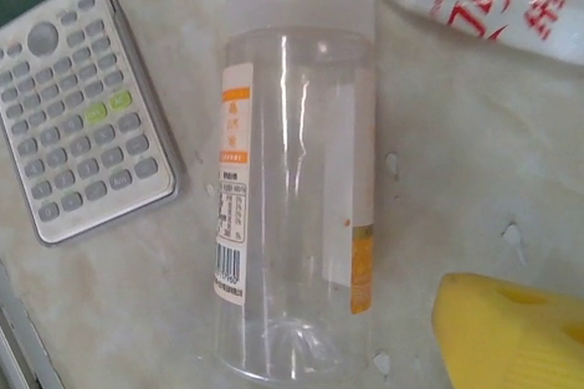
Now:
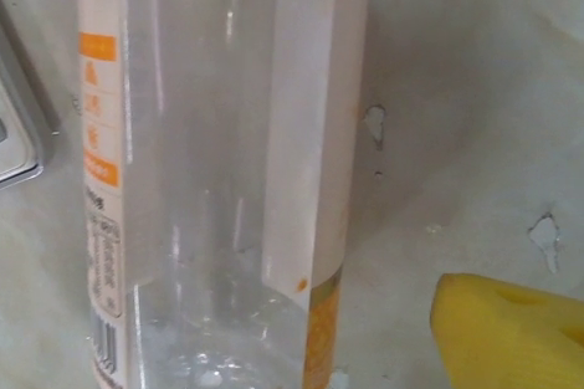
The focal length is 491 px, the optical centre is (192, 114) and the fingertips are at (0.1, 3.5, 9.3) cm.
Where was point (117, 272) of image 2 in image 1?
[243, 215]
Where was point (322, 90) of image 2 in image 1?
[353, 117]
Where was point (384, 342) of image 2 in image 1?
[413, 326]
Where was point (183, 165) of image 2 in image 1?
[281, 153]
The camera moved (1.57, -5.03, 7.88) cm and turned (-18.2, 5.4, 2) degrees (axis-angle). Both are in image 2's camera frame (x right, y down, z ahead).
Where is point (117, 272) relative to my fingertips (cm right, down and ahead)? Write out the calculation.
In image 1: (243, 215)
Lens distortion: small
With the camera's turn undone = (243, 215) rotated by (18.2, -5.4, -2) degrees = (197, 56)
Disparity in y = 56 - 272 = -216 px
Pixels from centre = 56 - 114 = -58 px
Depth = (focal length * move down - pixels from centre * move ahead) / disparity = (491 * (-5.03) - (-58) * 7.88) / (-216) = (-2469.73 - (-457.04)) / (-216) = -2012.69 / (-216) = 9.3 cm
Right of the camera = (x - centre x) * depth / focal length = (117 - 192) * 9.3 / 491 = -1.4 cm
Down from the camera = (y - centre y) * depth / focal length = (272 - 114) * 9.3 / 491 = 3.0 cm
From the fingertips = (right, down, depth) - fingertips = (-1.4, 3.0, 9.3) - (0.1, 3.5, 9.3) = (-1.5, -0.5, 0.0) cm
Would closing now pinch that exact spot? yes
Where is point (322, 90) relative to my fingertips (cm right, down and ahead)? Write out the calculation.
In image 1: (353, 117)
Lens distortion: small
With the camera's turn undone = (353, 117) rotated by (18.2, -5.4, -2) degrees = (307, -47)
Disparity in y = -47 - 90 = -137 px
Pixels from centre = -47 - 114 = -161 px
Depth = (focal length * move down - pixels from centre * move ahead) / disparity = (491 * (-5.03) - (-161) * 7.88) / (-137) = (-2469.73 - (-1268.68)) / (-137) = -1201.05 / (-137) = 8.8 cm
Right of the camera = (x - centre x) * depth / focal length = (322 - 192) * 8.8 / 491 = 2.3 cm
Down from the camera = (y - centre y) * depth / focal length = (90 - 114) * 8.8 / 491 = -0.4 cm
From the fingertips = (right, down, depth) - fingertips = (2.3, -0.4, 8.8) - (0.1, 3.5, 9.3) = (2.2, -3.9, -0.5) cm
Would closing now pinch that exact spot? no
